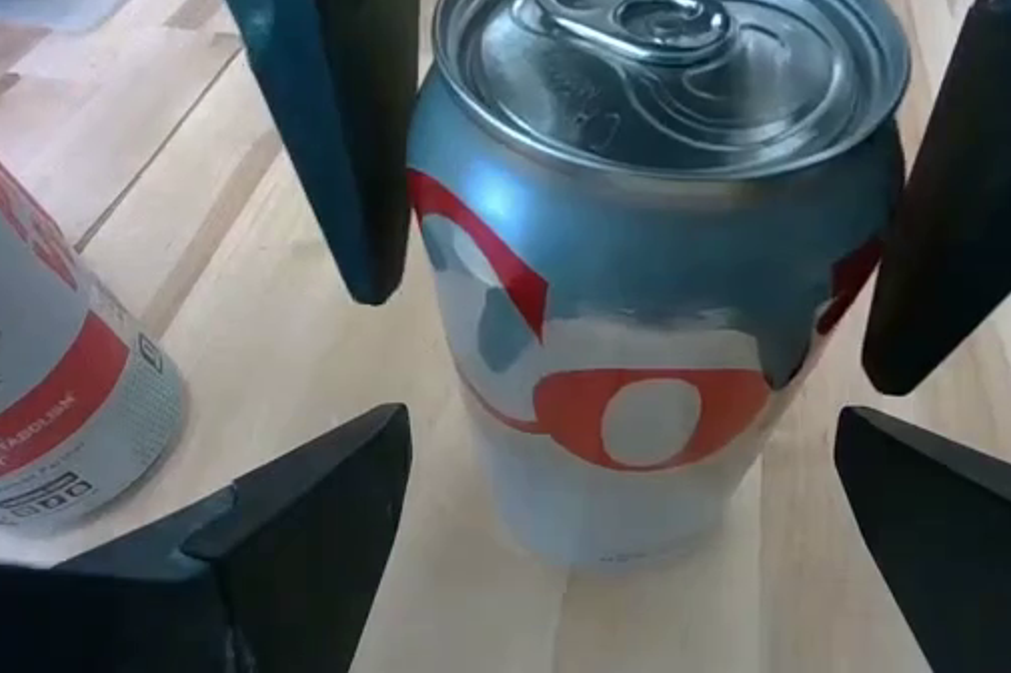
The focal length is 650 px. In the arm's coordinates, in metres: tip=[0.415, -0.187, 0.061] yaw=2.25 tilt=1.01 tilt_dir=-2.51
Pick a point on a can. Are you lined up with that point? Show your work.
Can: at (657, 161)
Spot straight below the gripper: (628, 431)
Gap right in the image ≈ -0.005 m (as if seen from straight overhead; perspective puts the point's pixel right of the landing spot)
Gap up in the image ≈ -0.003 m
Image right, in the arm's axes = (cos(yaw), sin(yaw)) = (cos(2.25), sin(2.25)) = (-0.628, 0.778)
Image up, in the arm's axes = (-sin(yaw), cos(yaw)) = (-0.778, -0.628)
Move = gap right × image right + gap up × image up = -0.005 × (-0.628, 0.778) + (-0.003) × (-0.778, -0.628) = (0.005, -0.002) m
Target = tip + move = (0.415, -0.187) + (0.005, -0.002) = (0.420, -0.189) m
Length of the move = √(0.005² + (-0.002)²) = 0.005 m
Lined up (within 0.02 m)? 0.005 < 0.02, so yes
